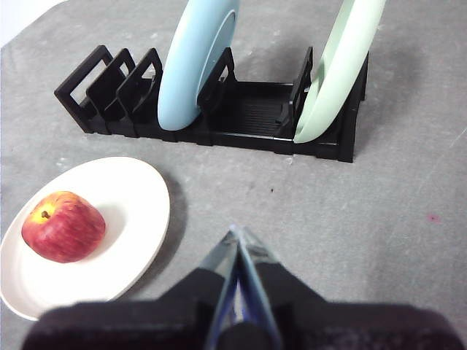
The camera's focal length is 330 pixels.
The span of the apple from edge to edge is 7 centimetres.
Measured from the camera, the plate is 41 centimetres away.
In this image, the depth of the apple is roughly 32 centimetres.
